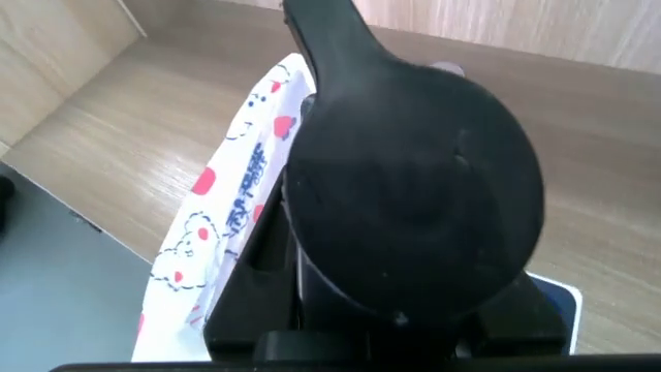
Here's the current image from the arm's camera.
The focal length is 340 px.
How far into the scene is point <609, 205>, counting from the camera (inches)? In camera coordinates, point <609, 205> has a depth of 12.5 inches.
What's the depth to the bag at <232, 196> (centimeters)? Seen from the camera, the bag at <232, 196> lies at a depth of 32.3 centimeters.
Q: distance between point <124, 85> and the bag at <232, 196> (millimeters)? Point <124, 85> and the bag at <232, 196> are 425 millimeters apart.
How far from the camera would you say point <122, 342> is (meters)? From the viewpoint of this photo, point <122, 342> is 1.082 meters away.
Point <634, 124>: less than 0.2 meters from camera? No.
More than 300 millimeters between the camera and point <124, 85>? Yes.
